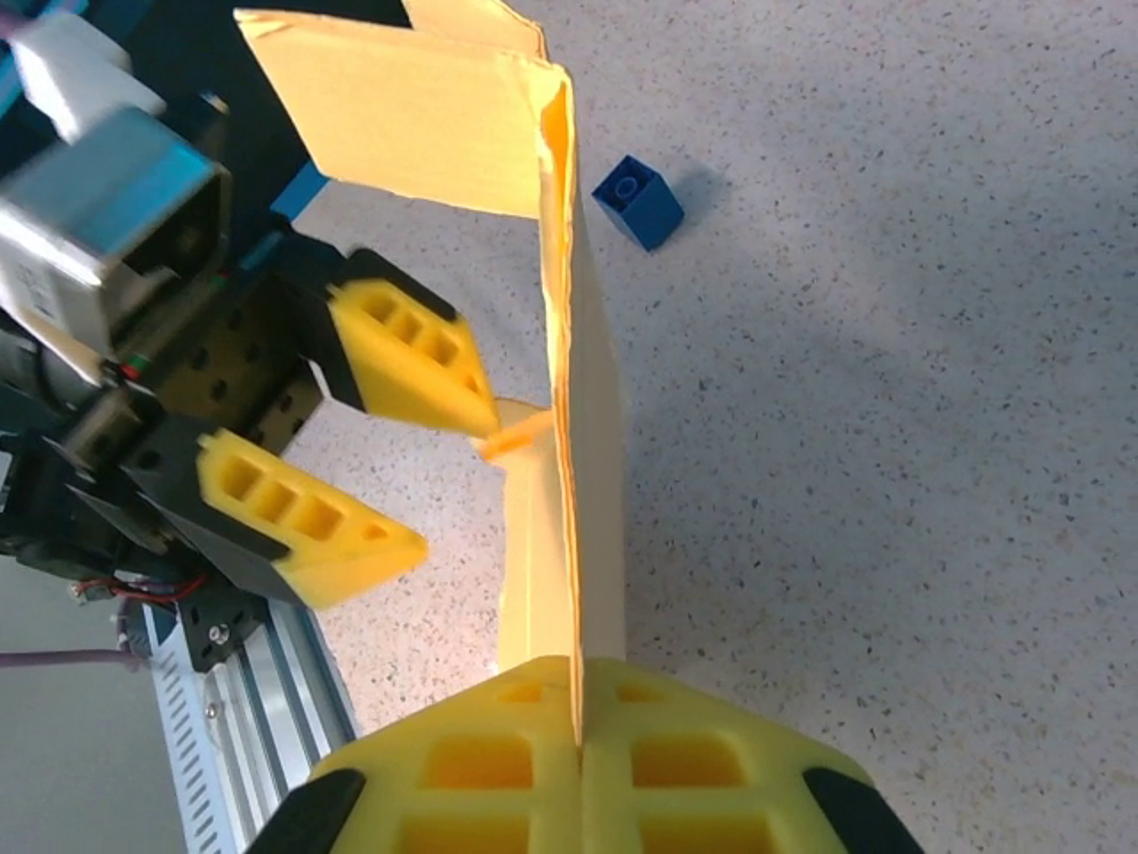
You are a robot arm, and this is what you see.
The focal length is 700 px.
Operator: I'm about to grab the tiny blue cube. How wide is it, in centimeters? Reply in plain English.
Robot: roughly 5.0 centimeters
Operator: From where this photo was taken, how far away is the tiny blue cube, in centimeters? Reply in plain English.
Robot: Roughly 38.8 centimeters from the viewpoint.
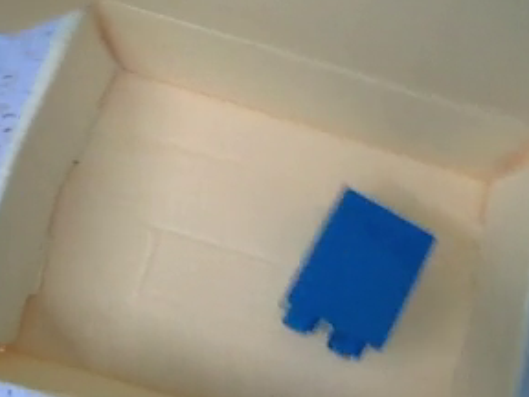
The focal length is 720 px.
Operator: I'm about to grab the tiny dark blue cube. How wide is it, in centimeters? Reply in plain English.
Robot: roughly 3.1 centimeters
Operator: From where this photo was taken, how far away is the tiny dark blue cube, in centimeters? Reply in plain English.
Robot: Roughly 20.9 centimeters from the viewpoint.
